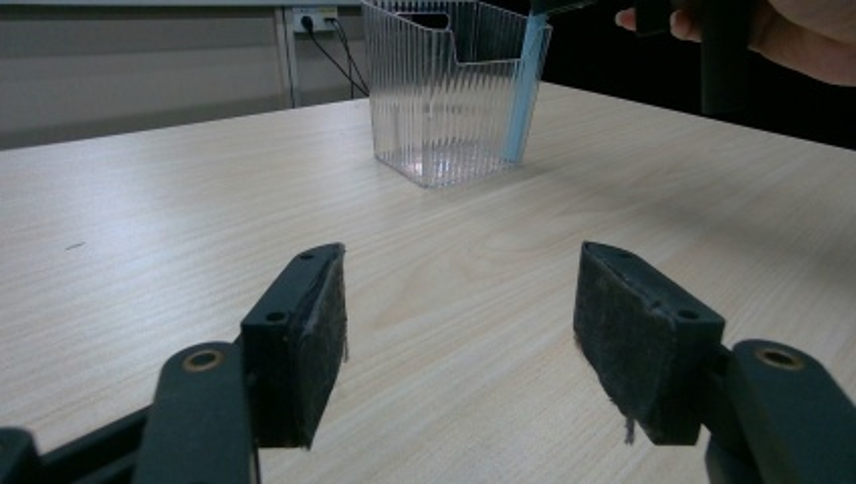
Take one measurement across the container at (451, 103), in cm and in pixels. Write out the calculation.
Actual size ≈ 12.2 cm
Opposite edges: (370, 93), (533, 93)
Size in pixels = 533 − 370 = 163 px
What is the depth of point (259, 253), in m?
0.23
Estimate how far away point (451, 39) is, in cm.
26.3
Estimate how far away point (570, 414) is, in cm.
15.7
